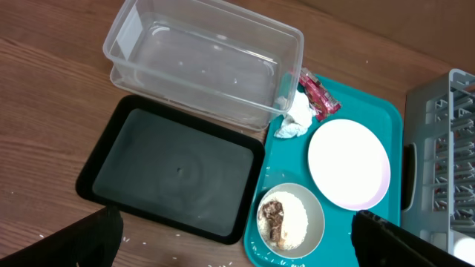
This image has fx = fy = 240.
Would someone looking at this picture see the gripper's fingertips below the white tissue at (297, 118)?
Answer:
Yes.
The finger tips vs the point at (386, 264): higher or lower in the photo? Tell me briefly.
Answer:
The finger tips are higher in the photo.
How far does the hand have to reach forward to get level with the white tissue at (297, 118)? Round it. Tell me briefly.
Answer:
37 cm forward.
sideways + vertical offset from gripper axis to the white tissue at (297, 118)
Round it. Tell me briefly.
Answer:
Shift 12 cm right and 11 cm down.
